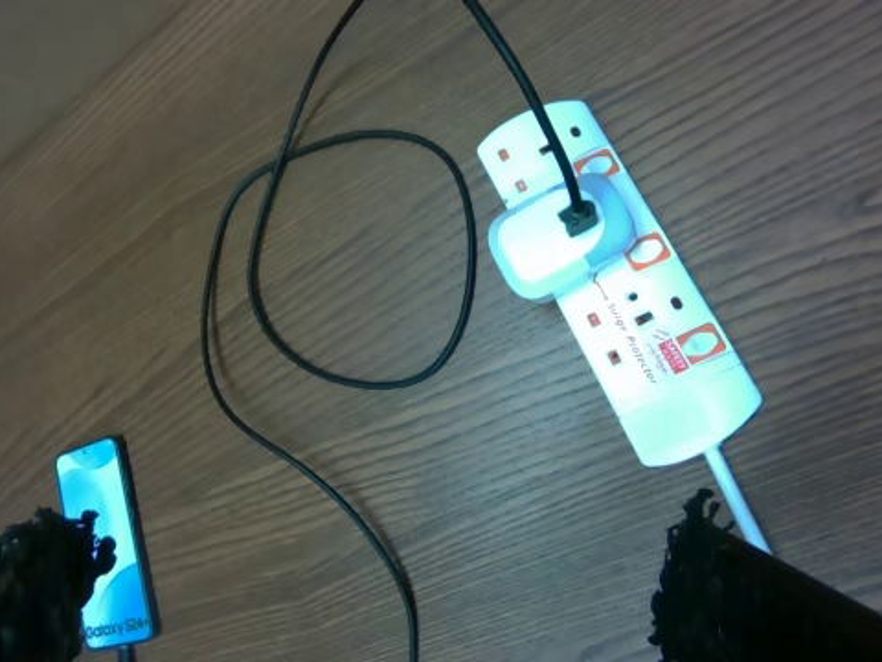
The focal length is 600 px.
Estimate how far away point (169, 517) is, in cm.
45.9
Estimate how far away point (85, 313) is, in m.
0.513
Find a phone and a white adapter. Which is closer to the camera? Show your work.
Phone: at (120, 615), depth ≈ 46.0 cm
White adapter: at (667, 366), depth ≈ 30.1 cm
Depths: 30.1 < 46.0
Closer to the camera: white adapter
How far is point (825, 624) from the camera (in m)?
0.063
